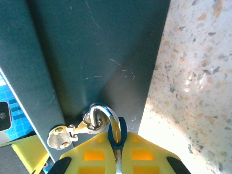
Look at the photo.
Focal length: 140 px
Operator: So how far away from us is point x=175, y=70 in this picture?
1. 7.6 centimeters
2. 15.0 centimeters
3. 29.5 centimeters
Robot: 1. 7.6 centimeters
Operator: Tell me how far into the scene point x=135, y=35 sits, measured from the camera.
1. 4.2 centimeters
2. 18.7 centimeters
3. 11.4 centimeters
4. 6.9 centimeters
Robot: 4. 6.9 centimeters
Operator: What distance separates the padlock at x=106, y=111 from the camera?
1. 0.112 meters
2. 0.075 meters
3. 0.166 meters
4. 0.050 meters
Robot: 2. 0.075 meters
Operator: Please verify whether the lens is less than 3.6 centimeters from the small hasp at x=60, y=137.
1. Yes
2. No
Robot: 2. No
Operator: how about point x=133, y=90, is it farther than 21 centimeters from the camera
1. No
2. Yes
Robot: 1. No
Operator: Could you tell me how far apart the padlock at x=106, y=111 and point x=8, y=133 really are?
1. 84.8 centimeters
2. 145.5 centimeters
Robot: 1. 84.8 centimeters
